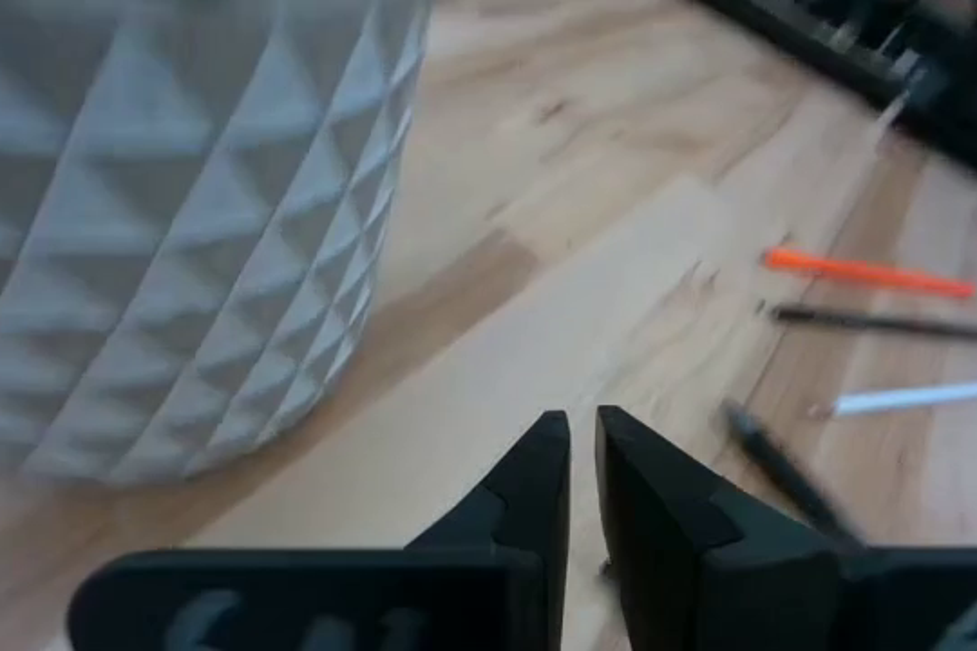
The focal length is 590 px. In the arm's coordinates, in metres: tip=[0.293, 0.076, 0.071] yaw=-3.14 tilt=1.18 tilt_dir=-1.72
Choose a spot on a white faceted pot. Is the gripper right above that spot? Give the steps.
White faceted pot: pixel (156, 216)
Going straight down, the gripper lands at: (467, 587)
Offset right in the image: about -0.076 m
Offset up in the image: about 0.009 m
Image right, in the arm's axes = (cos(yaw), sin(yaw)) = (cos(-3.14), sin(-3.14)) = (-1.000, -0.002)
Image up, in the arm's axes = (-sin(yaw), cos(yaw)) = (0.002, -1.000)
Move = offset right * image right + offset up * image up = -0.076 * (-1.000, -0.002) + 0.009 * (0.002, -1.000) = (0.076, -0.009) m
Target = tip + move = (0.293, 0.076) + (0.076, -0.009) = (0.369, 0.067) m
Length of the move = sqrt(0.076^2 + (-0.009)^2) = 0.077 m
Lined up (within 0.02 m)? 0.077 >= 0.02, so no
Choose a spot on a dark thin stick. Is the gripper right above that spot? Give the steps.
Dark thin stick: pixel (882, 326)
Going straight down, the gripper lands at: (467, 587)
Offset right in the image: about 0.210 m
Offset up in the image: about 0.160 m
Image right, in the arm's axes = (cos(yaw), sin(yaw)) = (cos(-3.14), sin(-3.14)) = (-1.000, -0.002)
Image up, in the arm's axes = (-sin(yaw), cos(yaw)) = (0.002, -1.000)
Move = offset right * image right + offset up * image up = 0.210 * (-1.000, -0.002) + 0.160 * (0.002, -1.000) = (-0.210, -0.160) m
Target = tip + move = (0.293, 0.076) + (-0.210, -0.160) = (0.083, -0.084) m
Length of the move = sqrt((-0.210)^2 + (-0.160)^2) = 0.264 m
Lined up (within 0.02 m)? 0.264 >= 0.02, so no
